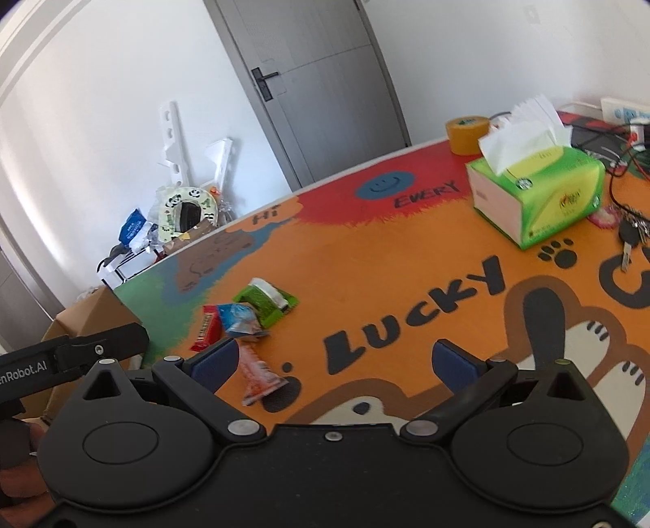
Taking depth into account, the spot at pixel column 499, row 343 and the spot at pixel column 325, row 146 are 6.0 ft apart.
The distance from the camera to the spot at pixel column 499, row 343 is 0.6 ft.
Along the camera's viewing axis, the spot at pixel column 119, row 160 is 5.1 ft out.
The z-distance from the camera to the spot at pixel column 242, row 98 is 5.1 ft.
